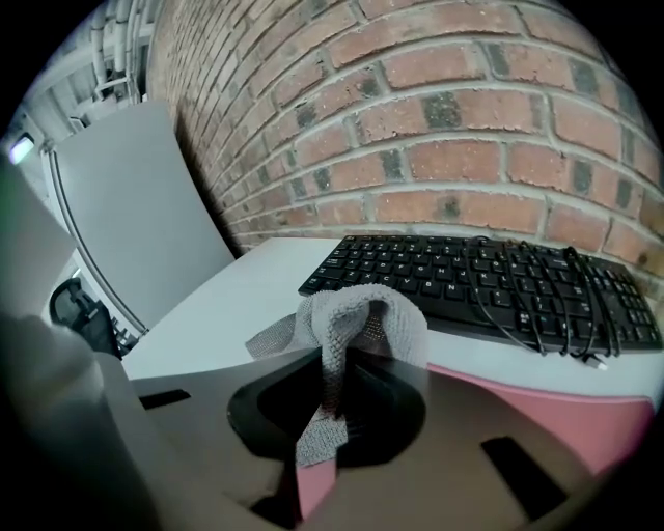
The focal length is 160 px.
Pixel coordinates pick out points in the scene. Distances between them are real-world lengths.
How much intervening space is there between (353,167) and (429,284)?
195 mm

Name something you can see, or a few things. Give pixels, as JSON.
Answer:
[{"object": "light grey knitted cloth", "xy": [363, 316]}]

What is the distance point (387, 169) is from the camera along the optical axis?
7.22 inches

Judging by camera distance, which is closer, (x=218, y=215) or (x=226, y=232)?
(x=218, y=215)

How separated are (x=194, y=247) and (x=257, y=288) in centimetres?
52.7

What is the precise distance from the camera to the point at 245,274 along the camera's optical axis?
0.30 metres

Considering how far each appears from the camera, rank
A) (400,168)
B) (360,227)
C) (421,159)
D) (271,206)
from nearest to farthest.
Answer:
(421,159) → (400,168) → (360,227) → (271,206)

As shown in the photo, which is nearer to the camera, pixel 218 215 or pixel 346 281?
pixel 346 281

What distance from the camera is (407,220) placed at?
21.2cm

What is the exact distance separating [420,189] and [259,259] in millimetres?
334

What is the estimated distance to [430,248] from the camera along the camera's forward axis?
15.3cm

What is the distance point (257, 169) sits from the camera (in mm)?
318

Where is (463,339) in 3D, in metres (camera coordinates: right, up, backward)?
(0.098, -0.052, -0.091)

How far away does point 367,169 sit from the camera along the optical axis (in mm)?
198

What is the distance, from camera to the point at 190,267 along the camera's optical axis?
49.8 cm

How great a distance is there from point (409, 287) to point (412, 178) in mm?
147

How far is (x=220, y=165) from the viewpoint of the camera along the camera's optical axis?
1.301ft

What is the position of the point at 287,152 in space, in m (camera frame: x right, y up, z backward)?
(-0.085, 0.222, -0.249)
